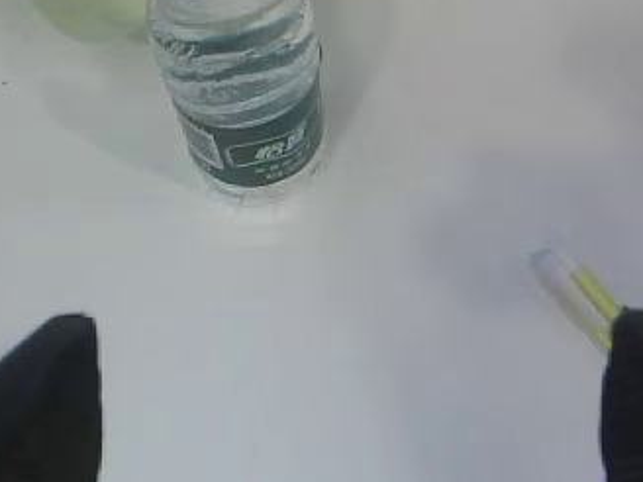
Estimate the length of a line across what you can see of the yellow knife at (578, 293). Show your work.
Physical span ≈ 2.0 cm
Edge pixels: (561, 310), (597, 277)
Span in the image = sqrt((597 - 561)^2 + (310 - 277)^2) = 49 px
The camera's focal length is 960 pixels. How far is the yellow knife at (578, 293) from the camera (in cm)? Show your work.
Distance = focal length * physical span / span in the image = 960 * 2.0 / 49 = 39.2 cm
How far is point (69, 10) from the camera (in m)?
0.448
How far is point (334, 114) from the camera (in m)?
0.445
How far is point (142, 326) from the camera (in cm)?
40.0
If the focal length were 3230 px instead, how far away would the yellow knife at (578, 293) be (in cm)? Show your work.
Distance = focal length * physical span / span in the image = 3230 * 2.0 / 49 = 131.8 cm
